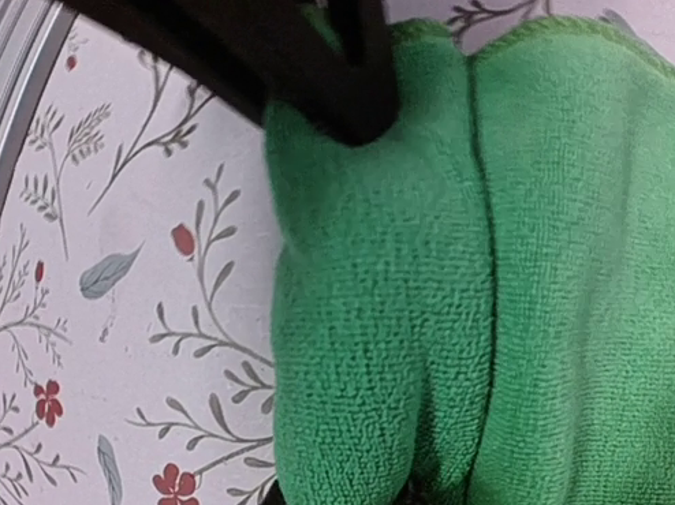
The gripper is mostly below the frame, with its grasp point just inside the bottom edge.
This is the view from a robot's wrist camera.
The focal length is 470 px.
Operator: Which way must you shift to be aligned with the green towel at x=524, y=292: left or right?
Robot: Right
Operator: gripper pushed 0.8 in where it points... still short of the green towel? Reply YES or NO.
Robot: NO
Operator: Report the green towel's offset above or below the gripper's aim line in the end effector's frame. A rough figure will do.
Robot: 2 in up
